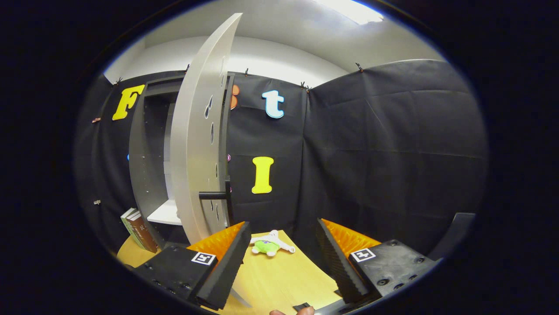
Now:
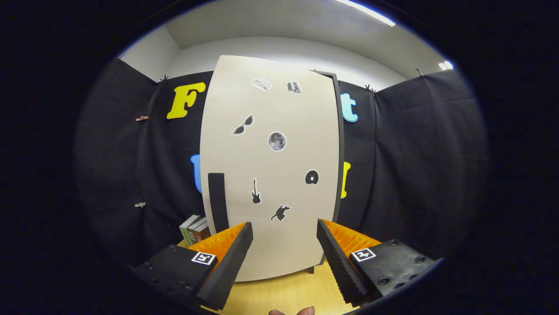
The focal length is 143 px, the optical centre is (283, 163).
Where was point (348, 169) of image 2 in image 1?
[271, 164]
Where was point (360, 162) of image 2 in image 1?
[285, 157]
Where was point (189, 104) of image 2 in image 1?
[130, 106]
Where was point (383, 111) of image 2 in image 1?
[314, 107]
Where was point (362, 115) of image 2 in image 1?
[289, 111]
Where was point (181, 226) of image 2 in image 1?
[122, 217]
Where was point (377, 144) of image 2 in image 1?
[305, 140]
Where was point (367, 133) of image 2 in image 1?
[294, 129]
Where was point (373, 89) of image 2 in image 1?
[308, 86]
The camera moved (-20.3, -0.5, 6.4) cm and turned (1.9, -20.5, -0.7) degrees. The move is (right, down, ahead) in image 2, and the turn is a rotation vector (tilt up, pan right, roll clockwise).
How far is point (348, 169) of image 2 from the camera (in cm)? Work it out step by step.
Same point in image 1: (271, 164)
Lens distortion: too large to triangulate
Depth by eye ≈ 106.8 cm
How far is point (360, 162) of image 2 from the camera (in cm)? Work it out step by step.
Same point in image 1: (285, 157)
Lens distortion: too large to triangulate
Depth by eye ≈ 107.4 cm
